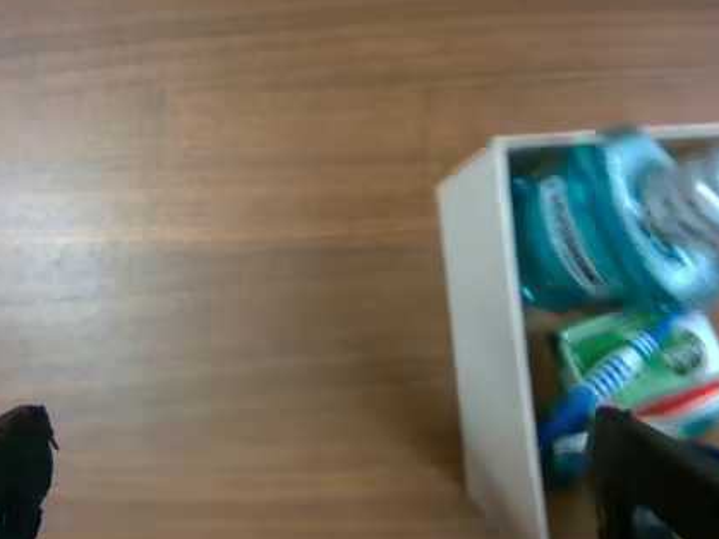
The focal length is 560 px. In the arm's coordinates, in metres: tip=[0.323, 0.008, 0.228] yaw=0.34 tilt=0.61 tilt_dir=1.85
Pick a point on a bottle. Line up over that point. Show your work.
Bottle: pixel (596, 237)
Where the gripper would land: (301, 357)
Error right in the image ≈ 0.121 m
Error up in the image ≈ 0.056 m
Image right, in the arm's axes = (cos(yaw), sin(yaw)) = (cos(0.34), sin(0.34)) = (0.943, 0.333)
Image up, in the arm's axes = (-sin(yaw), cos(yaw)) = (-0.333, 0.943)
Move = error right × image right + error up × image up = 0.121 × (0.943, 0.333) + 0.056 × (-0.333, 0.943) = (0.095, 0.093) m
New position = tip + move = (0.323, 0.008) + (0.095, 0.093) = (0.418, 0.101) m
Distance to move = √(0.095² + 0.093²) = 0.133 m
Lined up before moving (within 0.02 m)? 0.133 ≥ 0.02, so no
